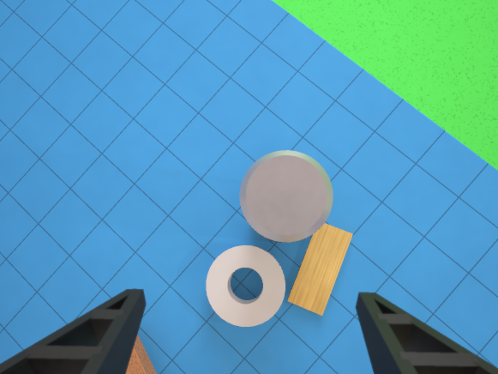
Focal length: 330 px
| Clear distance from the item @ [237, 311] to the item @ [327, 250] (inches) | 0.2 |
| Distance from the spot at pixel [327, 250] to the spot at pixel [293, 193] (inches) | 5.5 |
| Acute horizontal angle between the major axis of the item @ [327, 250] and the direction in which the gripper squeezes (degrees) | 69 |
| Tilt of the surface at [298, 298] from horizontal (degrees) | 0 |
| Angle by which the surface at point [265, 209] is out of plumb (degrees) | 90 |
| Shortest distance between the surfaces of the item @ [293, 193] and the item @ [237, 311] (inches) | 0.4 |
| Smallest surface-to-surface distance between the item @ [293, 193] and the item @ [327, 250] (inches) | 0.3 |
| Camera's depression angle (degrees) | 79 |
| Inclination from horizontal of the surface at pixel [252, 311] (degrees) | 0 |
